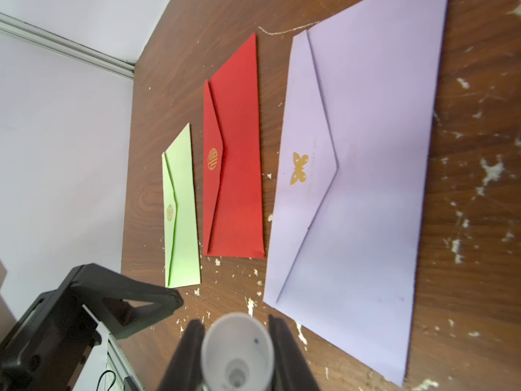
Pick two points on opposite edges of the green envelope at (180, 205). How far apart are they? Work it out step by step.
Real size: about 25.3 cm
Edges: (179, 133), (183, 286)
Apparent size = sqrt((183 - 179)^2 + (286 - 133)^2) = 153 px
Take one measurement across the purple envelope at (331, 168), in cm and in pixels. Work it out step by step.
Real size: about 11.8 cm
Edges: (278, 162), (426, 179)
Apparent size = sqrt((426 - 278)^2 + (179 - 162)^2) = 149 px
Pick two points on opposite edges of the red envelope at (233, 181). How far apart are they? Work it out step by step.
Real size: about 25.4 cm
Edges: (233, 54), (233, 256)
Apparent size = 256 - 54 = 202 px
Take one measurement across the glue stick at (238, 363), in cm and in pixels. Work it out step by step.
Real size: about 2.1 cm
Edges: (200, 362), (274, 364)
Apparent size = sqrt((274 - 200)^2 + (364 - 362)^2) = 74 px
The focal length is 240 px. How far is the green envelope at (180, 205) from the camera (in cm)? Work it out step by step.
Distance = focal length * real size / apparent size = 240 * 25.3 / 153 = 39.7 cm
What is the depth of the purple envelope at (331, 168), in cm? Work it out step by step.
Distance = focal length * real size / apparent size = 240 * 11.8 / 149 = 19.0 cm
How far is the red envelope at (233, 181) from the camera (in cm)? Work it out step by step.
Distance = focal length * real size / apparent size = 240 * 25.4 / 202 = 30.2 cm
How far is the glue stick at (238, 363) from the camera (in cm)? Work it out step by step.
Distance = focal length * real size / apparent size = 240 * 2.1 / 74 = 6.8 cm
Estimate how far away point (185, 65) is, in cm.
47.0
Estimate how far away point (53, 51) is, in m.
0.677
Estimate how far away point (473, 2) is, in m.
0.142
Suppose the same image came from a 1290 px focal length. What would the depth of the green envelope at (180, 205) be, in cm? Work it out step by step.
Distance = focal length * real size / apparent size = 1290 * 25.3 / 153 = 213.3 cm
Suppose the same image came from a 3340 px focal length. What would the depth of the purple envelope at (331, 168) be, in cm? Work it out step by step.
Distance = focal length * real size / apparent size = 3340 * 11.8 / 149 = 264.5 cm
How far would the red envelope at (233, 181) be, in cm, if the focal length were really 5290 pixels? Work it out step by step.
Distance = focal length * real size / apparent size = 5290 * 25.4 / 202 = 665.2 cm
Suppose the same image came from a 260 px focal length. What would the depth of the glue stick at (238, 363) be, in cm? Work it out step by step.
Distance = focal length * real size / apparent size = 260 * 2.1 / 74 = 7.4 cm
